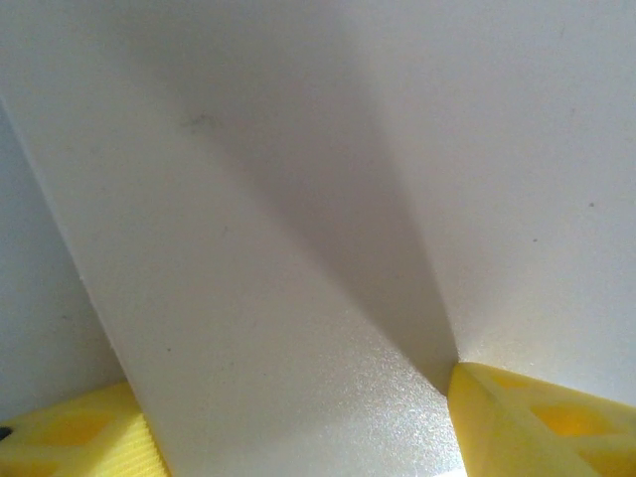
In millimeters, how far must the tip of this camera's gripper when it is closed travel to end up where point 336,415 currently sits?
9

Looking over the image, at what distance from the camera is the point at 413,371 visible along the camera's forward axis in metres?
0.091

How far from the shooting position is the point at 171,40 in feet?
0.220

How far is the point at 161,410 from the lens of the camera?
7.5cm

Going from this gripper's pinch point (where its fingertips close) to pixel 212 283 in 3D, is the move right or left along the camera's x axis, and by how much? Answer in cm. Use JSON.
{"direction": "left", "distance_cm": 2.2}

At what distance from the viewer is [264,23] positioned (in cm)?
7.4

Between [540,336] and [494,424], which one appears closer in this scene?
[494,424]

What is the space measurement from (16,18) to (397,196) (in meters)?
0.070

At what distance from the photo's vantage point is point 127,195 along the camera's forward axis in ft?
0.232

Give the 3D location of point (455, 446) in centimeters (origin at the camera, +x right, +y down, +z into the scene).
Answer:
(3.5, 5.3, 9.9)

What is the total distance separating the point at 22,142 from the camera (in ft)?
0.201

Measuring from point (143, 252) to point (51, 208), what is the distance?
0.054ft

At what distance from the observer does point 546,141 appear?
88 mm

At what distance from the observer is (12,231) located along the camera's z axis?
64 millimetres

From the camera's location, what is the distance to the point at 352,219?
8.0 centimetres

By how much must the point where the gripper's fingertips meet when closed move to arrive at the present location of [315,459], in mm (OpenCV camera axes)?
(-2, 15, -7)

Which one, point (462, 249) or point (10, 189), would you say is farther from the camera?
point (462, 249)

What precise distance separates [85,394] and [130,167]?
0.046 metres

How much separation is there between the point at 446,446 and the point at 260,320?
61 mm

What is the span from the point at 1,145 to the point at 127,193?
0.063 ft

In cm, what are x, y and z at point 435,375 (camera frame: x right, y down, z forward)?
(2.8, 3.3, 9.4)

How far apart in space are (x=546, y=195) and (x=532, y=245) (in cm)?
1.2

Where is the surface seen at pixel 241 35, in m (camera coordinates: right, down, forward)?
(-0.014, -0.038, 0.072)
